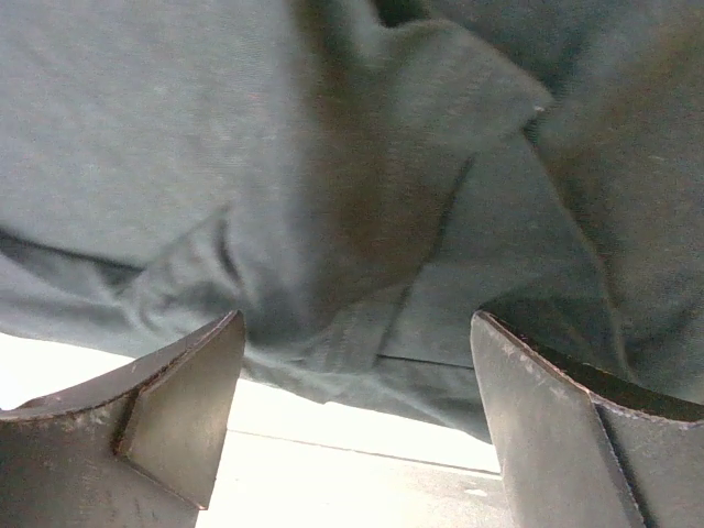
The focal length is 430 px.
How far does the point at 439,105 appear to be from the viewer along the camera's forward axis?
11.3cm

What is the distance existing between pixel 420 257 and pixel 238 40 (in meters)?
0.089

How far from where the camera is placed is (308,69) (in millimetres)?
121

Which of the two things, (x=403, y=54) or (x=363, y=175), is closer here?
(x=403, y=54)

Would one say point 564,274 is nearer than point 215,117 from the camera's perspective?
Yes

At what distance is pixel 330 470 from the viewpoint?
0.282 m

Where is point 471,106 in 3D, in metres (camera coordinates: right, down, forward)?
(0.028, -0.042, 0.109)

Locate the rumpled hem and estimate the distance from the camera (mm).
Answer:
(363, 275), 157 mm

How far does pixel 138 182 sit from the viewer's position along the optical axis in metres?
0.191

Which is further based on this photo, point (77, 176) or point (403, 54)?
point (77, 176)

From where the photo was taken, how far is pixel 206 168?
6.65 inches

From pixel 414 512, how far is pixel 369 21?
0.269 meters

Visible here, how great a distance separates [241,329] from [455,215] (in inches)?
3.13

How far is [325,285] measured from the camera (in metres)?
0.164

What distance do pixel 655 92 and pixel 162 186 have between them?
176 mm

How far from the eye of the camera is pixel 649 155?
102 mm

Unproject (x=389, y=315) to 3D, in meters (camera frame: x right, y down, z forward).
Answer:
(0.011, 0.017, 0.169)

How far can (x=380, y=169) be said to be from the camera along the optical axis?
5.15 inches
